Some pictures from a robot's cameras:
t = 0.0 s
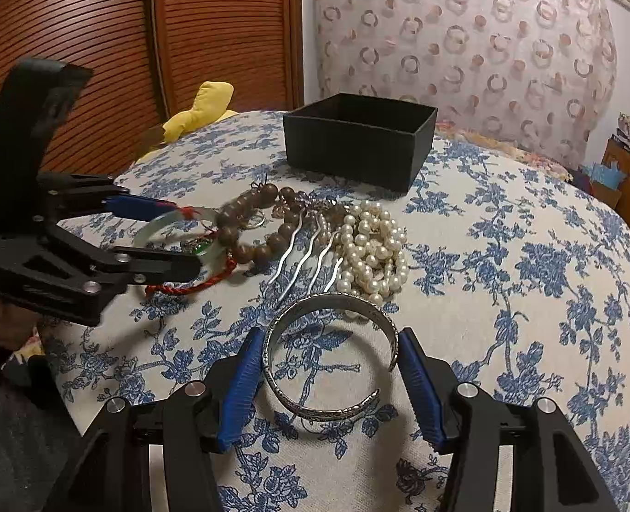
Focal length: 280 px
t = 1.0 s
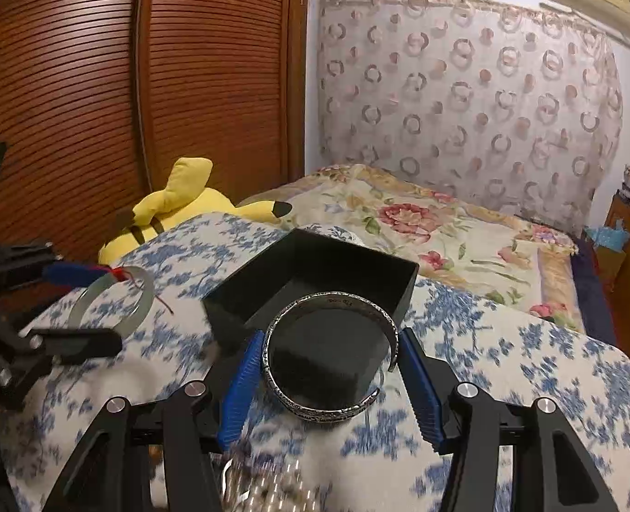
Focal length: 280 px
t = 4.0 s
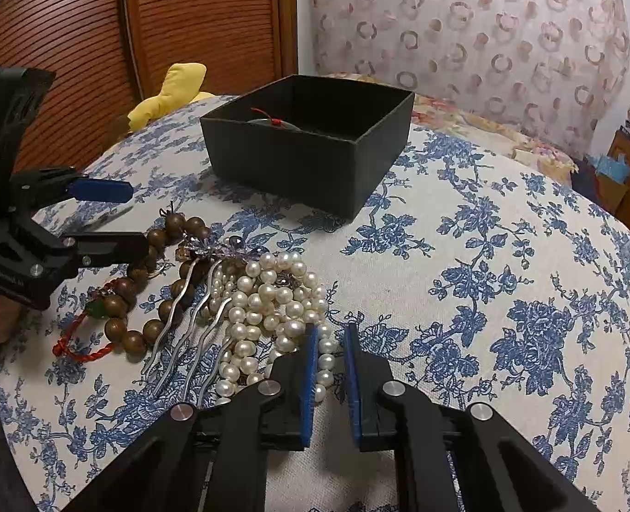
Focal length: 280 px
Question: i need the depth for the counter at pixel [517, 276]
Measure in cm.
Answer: 14.4

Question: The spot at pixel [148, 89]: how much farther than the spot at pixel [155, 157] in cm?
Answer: 40.7

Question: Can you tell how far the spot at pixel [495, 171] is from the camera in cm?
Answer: 22.2

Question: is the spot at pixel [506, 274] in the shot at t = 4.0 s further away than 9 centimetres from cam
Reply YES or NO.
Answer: YES

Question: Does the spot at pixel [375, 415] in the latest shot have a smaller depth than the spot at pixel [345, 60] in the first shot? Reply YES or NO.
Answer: YES

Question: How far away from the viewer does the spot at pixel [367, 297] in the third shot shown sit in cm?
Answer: 14.3

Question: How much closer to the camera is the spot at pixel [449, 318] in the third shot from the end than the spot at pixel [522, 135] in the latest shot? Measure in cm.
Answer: 81.0

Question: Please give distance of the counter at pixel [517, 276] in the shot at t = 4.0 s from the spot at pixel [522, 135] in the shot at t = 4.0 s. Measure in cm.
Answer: 128.4

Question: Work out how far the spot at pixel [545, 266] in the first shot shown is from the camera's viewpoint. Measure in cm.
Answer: 16.6

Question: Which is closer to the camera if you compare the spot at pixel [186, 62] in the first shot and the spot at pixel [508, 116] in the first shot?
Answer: spot at pixel [186, 62] in the first shot

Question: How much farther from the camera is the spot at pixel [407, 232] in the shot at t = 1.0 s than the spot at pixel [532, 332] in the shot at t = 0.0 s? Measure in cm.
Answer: 84.3

